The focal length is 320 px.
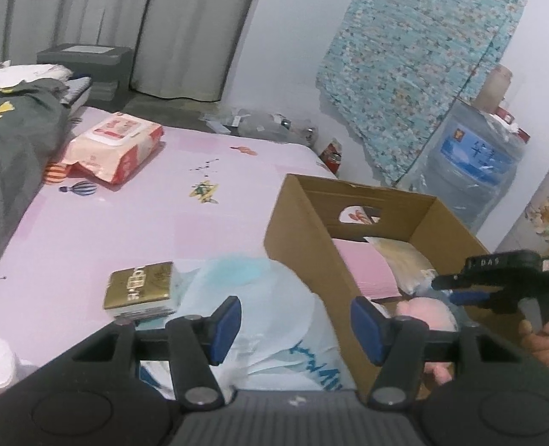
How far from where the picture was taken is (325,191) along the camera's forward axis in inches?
16.88

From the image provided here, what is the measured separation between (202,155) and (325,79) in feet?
5.293

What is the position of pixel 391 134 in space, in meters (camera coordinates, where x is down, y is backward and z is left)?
(-0.419, -1.385, -0.547)

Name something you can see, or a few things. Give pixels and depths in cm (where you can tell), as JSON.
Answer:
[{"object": "water jug", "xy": [471, 160]}, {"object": "gold packet", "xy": [142, 289], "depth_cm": 28.6}, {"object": "bed", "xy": [122, 219], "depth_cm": 41.3}]

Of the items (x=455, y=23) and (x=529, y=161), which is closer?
(x=529, y=161)

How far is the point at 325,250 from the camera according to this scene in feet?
0.993

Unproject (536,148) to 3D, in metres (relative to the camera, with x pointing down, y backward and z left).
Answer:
(-0.239, -0.716, -0.809)

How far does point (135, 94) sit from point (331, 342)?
2447mm

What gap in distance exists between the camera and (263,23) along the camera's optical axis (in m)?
1.827

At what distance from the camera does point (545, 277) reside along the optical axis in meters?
0.225

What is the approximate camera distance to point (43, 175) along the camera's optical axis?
393 millimetres

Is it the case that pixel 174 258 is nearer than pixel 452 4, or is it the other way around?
pixel 174 258

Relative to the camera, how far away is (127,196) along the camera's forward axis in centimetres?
45.5

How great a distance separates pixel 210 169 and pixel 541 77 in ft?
3.452

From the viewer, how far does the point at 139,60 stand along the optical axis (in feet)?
6.588

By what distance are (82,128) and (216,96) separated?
6.364 feet

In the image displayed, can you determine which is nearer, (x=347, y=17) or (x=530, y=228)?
(x=530, y=228)

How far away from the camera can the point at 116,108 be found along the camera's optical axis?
1710 mm
